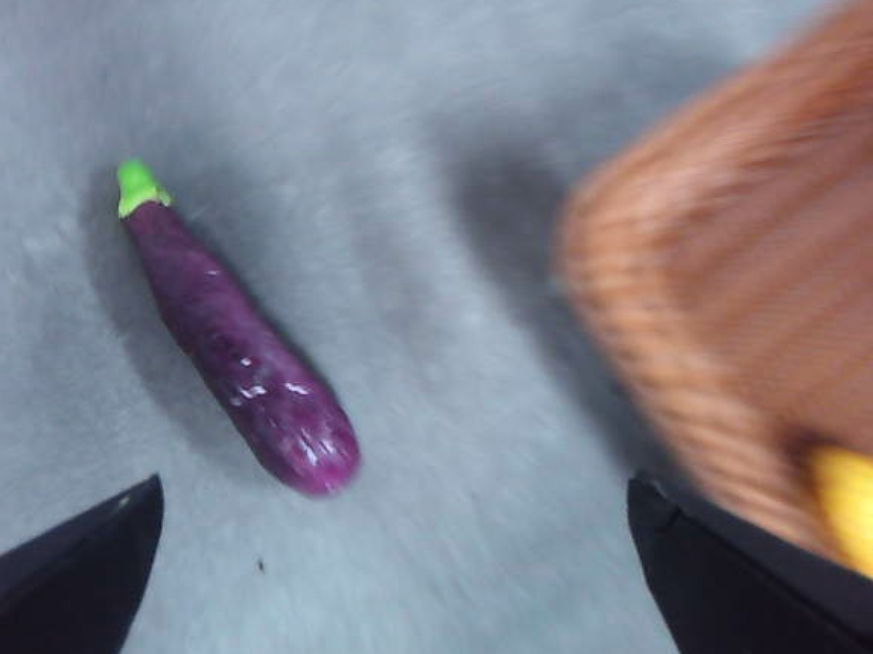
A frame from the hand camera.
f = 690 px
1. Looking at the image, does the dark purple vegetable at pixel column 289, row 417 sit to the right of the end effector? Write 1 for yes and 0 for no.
0
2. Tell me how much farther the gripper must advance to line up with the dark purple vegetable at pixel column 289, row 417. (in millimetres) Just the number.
136
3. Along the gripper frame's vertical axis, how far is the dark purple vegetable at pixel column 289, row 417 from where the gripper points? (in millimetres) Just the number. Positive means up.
-48
